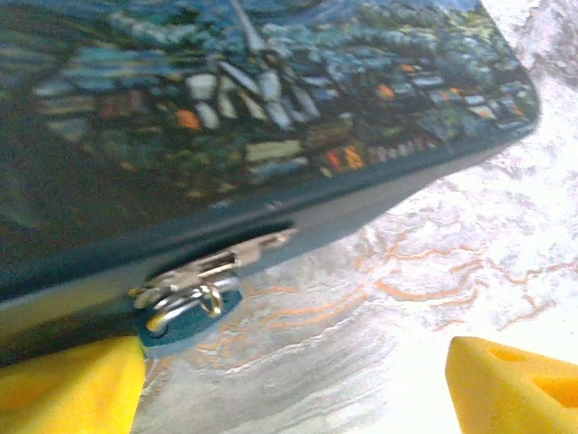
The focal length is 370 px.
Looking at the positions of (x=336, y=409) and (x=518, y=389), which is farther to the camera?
(x=336, y=409)

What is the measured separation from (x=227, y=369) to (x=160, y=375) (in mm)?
18

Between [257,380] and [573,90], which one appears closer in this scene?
[257,380]

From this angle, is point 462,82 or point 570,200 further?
point 570,200

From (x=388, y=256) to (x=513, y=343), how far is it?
0.227ft

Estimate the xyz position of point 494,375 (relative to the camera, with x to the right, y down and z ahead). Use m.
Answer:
(0.041, 0.031, 0.073)

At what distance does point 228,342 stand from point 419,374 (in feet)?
0.236

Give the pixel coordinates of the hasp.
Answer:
(239,258)

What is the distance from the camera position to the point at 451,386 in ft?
0.302

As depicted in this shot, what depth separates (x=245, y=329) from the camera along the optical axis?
0.114m

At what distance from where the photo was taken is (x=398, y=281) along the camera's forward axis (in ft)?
0.476

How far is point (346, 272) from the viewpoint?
0.450 ft

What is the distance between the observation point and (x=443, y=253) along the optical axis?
6.36 inches

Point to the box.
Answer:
[266, 113]

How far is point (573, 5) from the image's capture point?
36.6 cm

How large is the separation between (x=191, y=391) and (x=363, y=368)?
0.057m

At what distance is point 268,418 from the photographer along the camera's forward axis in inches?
4.20

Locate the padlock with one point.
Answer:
[185,308]

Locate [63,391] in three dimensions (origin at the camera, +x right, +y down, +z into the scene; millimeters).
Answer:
(-40, 31, 64)

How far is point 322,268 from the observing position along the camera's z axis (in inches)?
5.26
